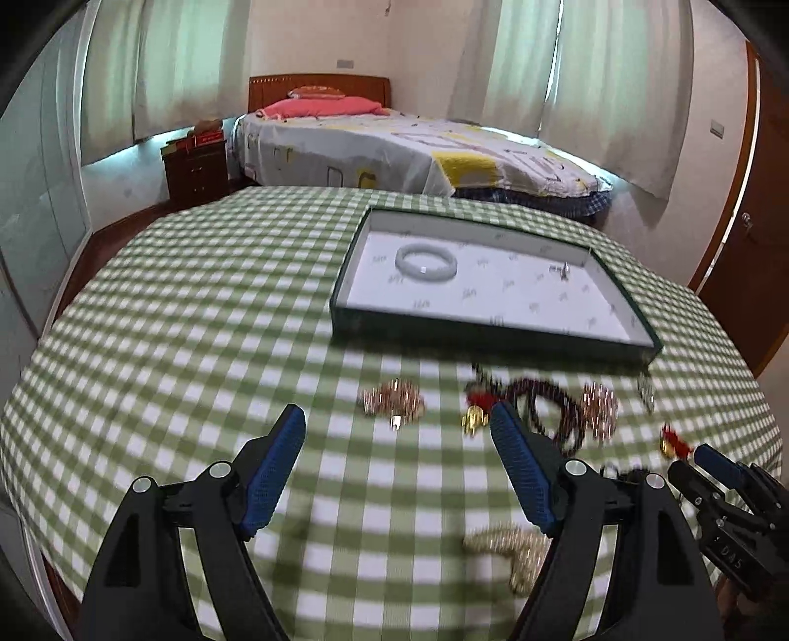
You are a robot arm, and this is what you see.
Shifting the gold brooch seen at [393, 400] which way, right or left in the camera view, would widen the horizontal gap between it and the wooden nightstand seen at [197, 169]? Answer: Right.
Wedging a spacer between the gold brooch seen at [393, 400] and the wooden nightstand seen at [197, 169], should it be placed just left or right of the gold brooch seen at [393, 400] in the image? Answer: Left.
